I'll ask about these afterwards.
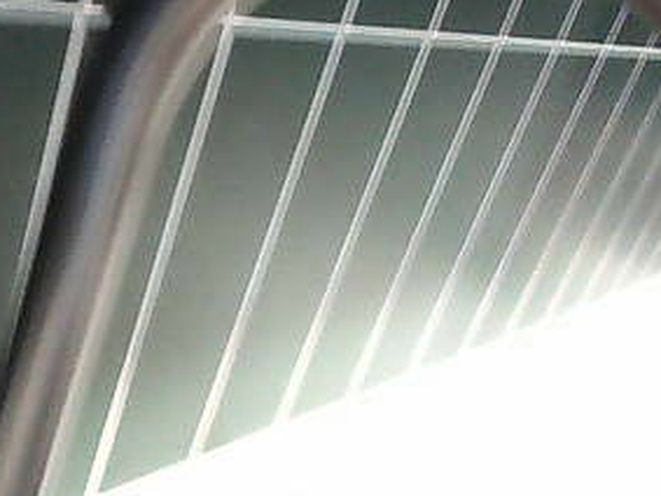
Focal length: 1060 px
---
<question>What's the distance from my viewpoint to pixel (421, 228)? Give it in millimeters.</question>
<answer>Roughly 638 mm.</answer>
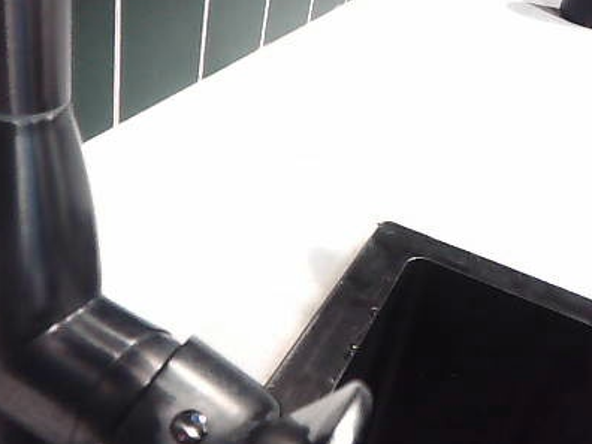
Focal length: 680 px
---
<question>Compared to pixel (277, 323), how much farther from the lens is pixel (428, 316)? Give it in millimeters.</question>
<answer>Depth difference is 65 mm.</answer>
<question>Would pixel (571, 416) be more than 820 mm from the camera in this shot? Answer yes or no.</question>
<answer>No</answer>
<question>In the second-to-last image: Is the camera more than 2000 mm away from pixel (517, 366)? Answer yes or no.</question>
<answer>No</answer>
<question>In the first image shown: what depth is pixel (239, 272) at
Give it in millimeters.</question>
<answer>Approximately 505 mm.</answer>
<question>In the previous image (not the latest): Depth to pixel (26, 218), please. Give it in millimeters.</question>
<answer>About 371 mm.</answer>
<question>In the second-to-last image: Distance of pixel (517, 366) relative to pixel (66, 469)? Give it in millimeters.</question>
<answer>roughly 474 mm</answer>
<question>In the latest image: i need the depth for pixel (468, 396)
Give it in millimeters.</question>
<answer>About 394 mm from the camera.</answer>
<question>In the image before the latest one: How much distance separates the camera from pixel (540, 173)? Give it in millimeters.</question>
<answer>I'd estimate 748 mm.</answer>
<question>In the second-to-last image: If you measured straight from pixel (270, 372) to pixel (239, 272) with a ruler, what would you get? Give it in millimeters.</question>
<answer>Estimated: 95 mm.</answer>
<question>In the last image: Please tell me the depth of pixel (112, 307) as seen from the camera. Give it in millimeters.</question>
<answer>The camera is 175 mm from pixel (112, 307).</answer>
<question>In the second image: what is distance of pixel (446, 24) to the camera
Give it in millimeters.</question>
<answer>The depth is 755 mm.</answer>
